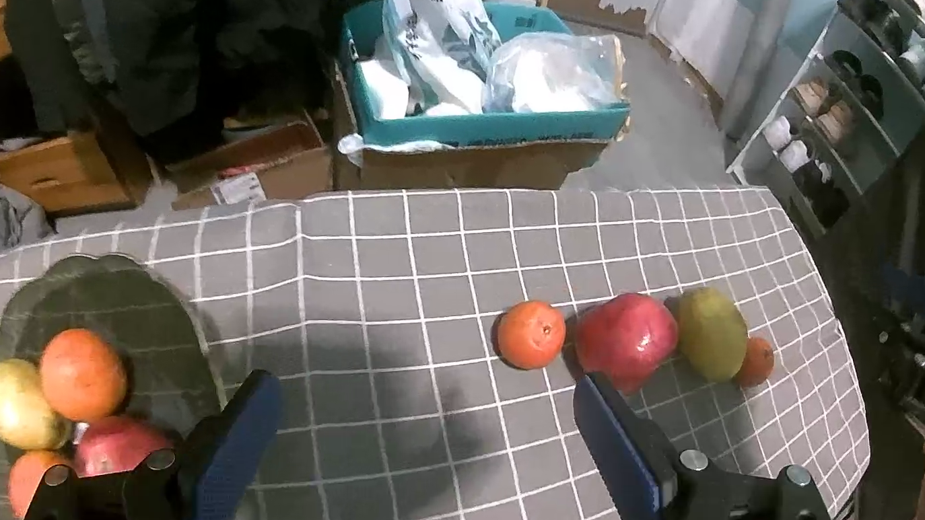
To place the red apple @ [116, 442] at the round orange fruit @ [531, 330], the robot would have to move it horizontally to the right in the image.
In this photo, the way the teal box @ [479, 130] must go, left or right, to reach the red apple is left.
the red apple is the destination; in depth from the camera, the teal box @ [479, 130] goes closer
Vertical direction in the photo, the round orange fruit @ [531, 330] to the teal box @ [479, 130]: up.
